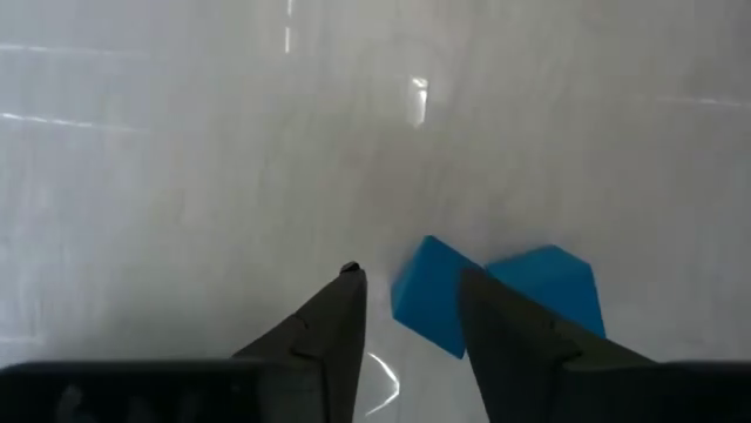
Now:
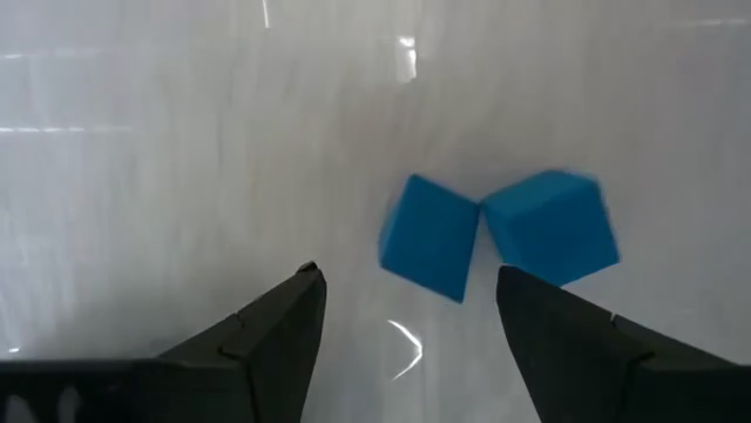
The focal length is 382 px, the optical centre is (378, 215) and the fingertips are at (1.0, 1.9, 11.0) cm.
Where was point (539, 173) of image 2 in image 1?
[538, 248]
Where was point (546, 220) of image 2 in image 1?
[542, 293]
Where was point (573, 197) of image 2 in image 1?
[567, 275]
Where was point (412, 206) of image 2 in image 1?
[426, 263]
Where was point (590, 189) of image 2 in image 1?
[584, 270]
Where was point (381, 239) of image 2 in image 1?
[395, 292]
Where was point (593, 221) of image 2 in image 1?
[584, 299]
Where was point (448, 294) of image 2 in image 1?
[448, 349]
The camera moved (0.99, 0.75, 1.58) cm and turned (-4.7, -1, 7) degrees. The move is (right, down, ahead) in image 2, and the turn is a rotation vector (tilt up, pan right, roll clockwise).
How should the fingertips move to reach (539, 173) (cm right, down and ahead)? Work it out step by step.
In image 1: (538, 248)
Lens distortion: small
Without the rotation = (538, 248) rotated by (4.7, 1, -7) degrees = (547, 197)
Disparity in y = 197 − 173 = 24 px
Pixels from centre = 197 − 215 = -18 px
Depth = (focal length × move down − pixels from centre × move ahead) ÷ disparity = (382 × 0.75 − (-18) × 1.58) ÷ 24 = (286.5 − (-28.44)) ÷ 24 = 314.94 ÷ 24 = 13.1 cm
Right of the camera = (x − centre x) × depth ÷ focal length = (539 − 378) × 13.1 ÷ 382 = 5.5 cm
Down from the camera = (y − centre y) × depth ÷ focal length = (173 − 215) × 13.1 ÷ 382 = -1.4 cm
From the fingertips = (right, down, depth) − fingertips = (5.5, -1.4, 13.1) − (1.0, 1.9, 11.0) = (4.5, -3.3, 2.1) cm
Would the fingertips close on that exact spot? no
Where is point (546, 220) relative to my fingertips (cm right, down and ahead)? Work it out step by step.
In image 1: (542, 293)
Lens distortion: small
Without the rotation = (542, 293) rotated by (4.7, 1, -7) degrees = (554, 241)
Disparity in y = 241 − 220 = 21 px
Pixels from centre = 241 − 215 = 26 px
Depth = (focal length × move down − pixels from centre × move ahead) ÷ disparity = (382 × 0.75 − 26 × 1.58) ÷ 21 = (286.5 − 41.08) ÷ 21 = 245.42 ÷ 21 = 11.7 cm
Right of the camera = (x − centre x) × depth ÷ focal length = (546 − 378) × 11.7 ÷ 382 = 5.1 cm
Down from the camera = (y − centre y) × depth ÷ focal length = (220 − 215) × 11.7 ÷ 382 = 0.2 cm
From the fingertips = (right, down, depth) − fingertips = (5.1, 0.2, 11.7) − (1.0, 1.9, 11.0) = (4.1, -1.7, 0.7) cm
Would the fingertips close on that exact spot? maybe
